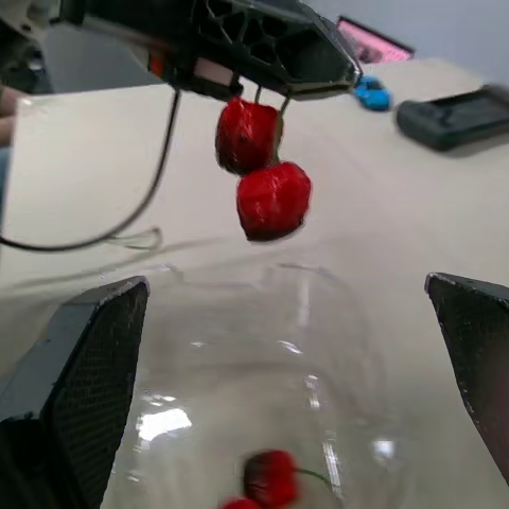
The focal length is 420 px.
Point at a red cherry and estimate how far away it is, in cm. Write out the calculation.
Position in the image: (245, 133)
Opposite edges: (239, 173), (253, 103)
Size in pixels = sqrt((253 - 239)^2 + (173 - 103)^2) = 71 px
Physical size: about 2.5 cm
Distance = focal length * physical size / size in pixels = 420 * 2.5 / 71 = 14.8 cm
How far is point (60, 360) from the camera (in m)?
0.063
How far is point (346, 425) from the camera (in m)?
0.244
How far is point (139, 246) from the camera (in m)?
0.364
